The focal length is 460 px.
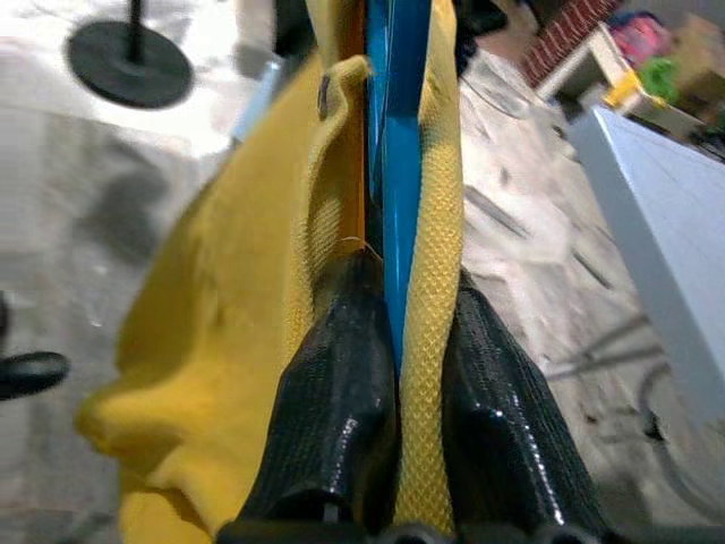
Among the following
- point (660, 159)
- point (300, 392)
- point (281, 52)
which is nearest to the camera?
point (300, 392)

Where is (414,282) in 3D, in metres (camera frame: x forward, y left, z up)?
(0.065, -0.007, -0.002)

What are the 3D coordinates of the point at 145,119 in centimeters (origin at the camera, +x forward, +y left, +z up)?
(108.2, 51.4, 35.1)

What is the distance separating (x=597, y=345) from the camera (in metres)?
0.870

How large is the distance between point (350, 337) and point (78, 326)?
0.940 m

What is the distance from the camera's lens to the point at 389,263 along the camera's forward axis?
6.9cm

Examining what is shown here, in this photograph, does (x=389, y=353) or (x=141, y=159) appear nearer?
(x=389, y=353)

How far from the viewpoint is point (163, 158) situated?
105.5cm

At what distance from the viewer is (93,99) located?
104.7 cm

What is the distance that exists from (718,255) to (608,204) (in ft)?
0.477

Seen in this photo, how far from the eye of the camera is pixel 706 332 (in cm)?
42.7

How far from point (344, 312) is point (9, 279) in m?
0.995

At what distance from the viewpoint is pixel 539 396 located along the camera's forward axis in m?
0.057

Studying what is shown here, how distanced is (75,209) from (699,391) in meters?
1.048

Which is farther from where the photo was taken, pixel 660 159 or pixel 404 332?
pixel 660 159

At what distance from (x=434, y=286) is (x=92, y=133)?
116.1 cm

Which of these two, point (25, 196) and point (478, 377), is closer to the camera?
point (478, 377)

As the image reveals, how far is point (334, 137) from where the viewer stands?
96 millimetres

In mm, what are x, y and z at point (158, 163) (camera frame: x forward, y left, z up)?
(1043, 466, 237)

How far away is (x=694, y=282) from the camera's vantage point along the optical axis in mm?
465

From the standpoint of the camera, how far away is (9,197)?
88.3 centimetres

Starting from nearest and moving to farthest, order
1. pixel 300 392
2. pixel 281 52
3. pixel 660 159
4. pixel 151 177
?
pixel 300 392 < pixel 660 159 < pixel 281 52 < pixel 151 177
